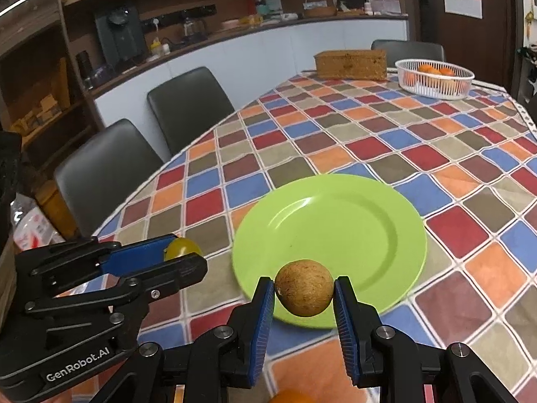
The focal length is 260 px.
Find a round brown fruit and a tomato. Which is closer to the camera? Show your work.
Round brown fruit: pixel (304, 288), depth ≈ 11.1 cm
Tomato: pixel (183, 247), depth ≈ 14.6 cm
Comparison: 11.1 < 14.6
Answer: round brown fruit
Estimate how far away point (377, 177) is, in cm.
37.5
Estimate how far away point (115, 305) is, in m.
0.083
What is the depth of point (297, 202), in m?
0.342
